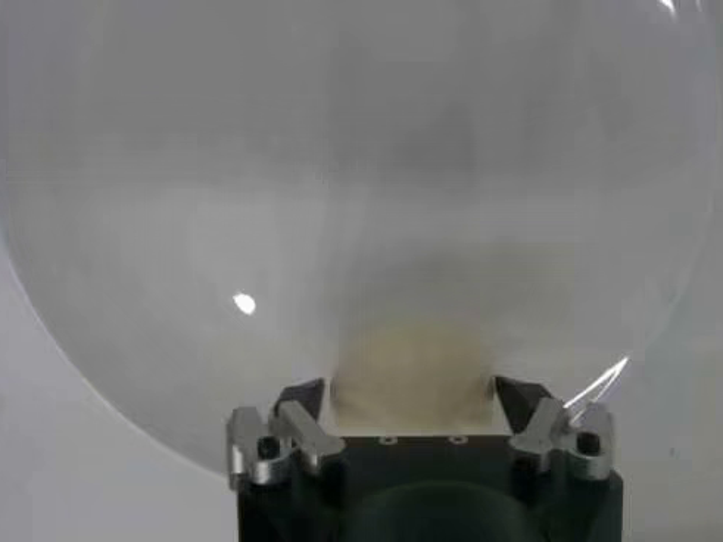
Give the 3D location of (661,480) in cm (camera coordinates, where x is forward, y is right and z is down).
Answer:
(29.0, 18.9, 13.2)

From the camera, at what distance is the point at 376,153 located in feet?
0.73

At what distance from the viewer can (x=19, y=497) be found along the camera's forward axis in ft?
0.79

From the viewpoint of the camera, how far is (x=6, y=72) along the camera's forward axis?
7.43 inches

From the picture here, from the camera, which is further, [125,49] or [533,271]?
[533,271]

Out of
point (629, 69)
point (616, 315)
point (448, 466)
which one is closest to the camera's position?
point (448, 466)

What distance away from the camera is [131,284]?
0.723ft

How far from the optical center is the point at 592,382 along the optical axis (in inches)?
9.71

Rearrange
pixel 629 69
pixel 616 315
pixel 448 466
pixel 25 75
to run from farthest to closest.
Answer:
pixel 616 315 → pixel 629 69 → pixel 25 75 → pixel 448 466

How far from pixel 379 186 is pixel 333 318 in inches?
2.64

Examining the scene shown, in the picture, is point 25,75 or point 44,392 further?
point 44,392

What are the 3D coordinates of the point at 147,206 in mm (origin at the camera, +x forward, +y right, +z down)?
(215, -92, -28)

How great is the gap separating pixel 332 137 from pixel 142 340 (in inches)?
4.96

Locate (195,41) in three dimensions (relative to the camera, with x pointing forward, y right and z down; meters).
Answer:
(0.204, -0.068, -0.094)

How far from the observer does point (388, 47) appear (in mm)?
213

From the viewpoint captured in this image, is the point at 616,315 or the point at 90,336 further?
the point at 616,315

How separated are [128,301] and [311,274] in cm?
8.2

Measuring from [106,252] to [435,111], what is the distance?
0.517ft

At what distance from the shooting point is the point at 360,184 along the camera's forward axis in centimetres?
22.5

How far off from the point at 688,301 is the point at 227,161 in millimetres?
257

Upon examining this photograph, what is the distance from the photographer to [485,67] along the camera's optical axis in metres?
0.22

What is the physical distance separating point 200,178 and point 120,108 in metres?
0.04

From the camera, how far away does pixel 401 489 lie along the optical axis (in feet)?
0.44
